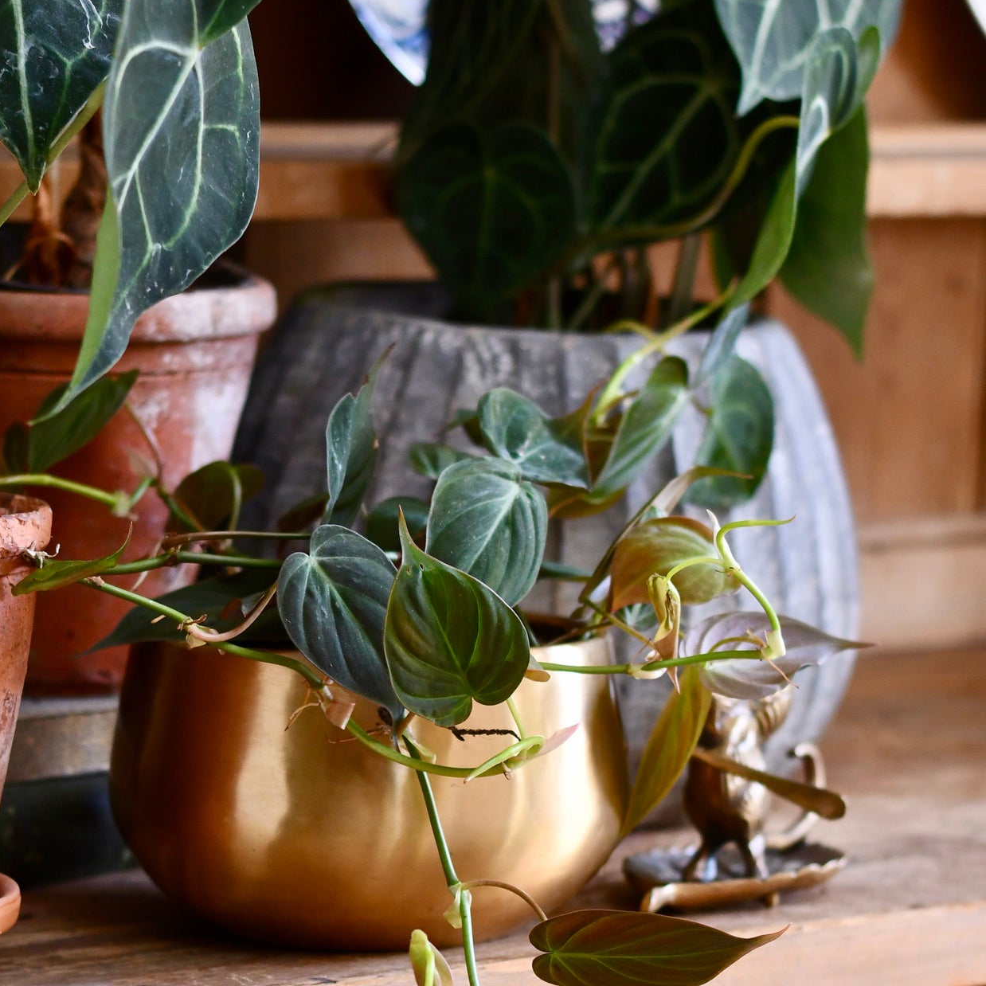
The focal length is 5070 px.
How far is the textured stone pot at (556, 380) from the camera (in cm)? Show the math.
Edge pixels: (254, 368), (858, 630)
Real span ≈ 24.3 cm
Span in pixels = sqrt((858 - 254)^2 + (630 - 368)^2) = 658 px
Distance = focal length * real span / span in pixels = 5070 * 24.3 / 658 = 187.2 cm
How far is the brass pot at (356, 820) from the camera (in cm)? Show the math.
Edge pixels: (110, 785), (621, 827)
Real span ≈ 17.0 cm
Span in pixels = sqrt((621 - 110)^2 + (827 - 785)^2) = 513 px
Distance = focal length * real span / span in pixels = 5070 * 17.0 / 513 = 168.0 cm
